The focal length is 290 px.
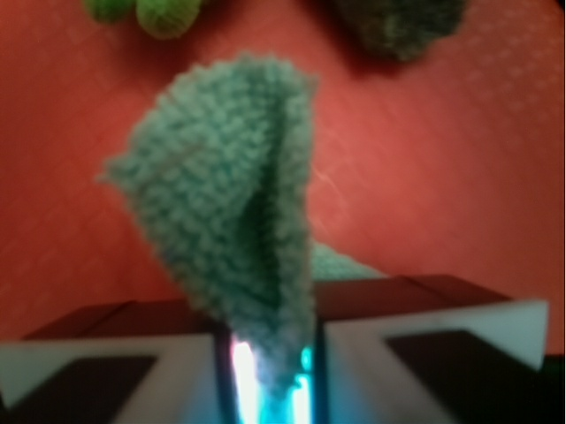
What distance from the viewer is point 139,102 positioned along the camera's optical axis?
0.236ft

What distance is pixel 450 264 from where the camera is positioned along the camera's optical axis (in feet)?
0.253

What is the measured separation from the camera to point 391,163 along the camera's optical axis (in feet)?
0.249

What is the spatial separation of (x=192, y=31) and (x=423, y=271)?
88 mm

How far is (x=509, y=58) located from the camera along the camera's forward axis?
7.8 centimetres

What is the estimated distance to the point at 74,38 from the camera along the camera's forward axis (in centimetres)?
7.1

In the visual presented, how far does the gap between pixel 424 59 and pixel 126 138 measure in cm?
8.2

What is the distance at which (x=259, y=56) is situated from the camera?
7.4 cm

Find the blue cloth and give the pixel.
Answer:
[226,204]

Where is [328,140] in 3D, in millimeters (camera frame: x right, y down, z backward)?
(15, -20, -75)

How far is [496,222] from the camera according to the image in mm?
78

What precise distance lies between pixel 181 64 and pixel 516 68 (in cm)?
9.6

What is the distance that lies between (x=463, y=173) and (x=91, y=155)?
0.098 m

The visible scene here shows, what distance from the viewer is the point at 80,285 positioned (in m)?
0.072

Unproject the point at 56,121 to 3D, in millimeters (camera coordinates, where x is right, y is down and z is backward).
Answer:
(-54, -24, -71)
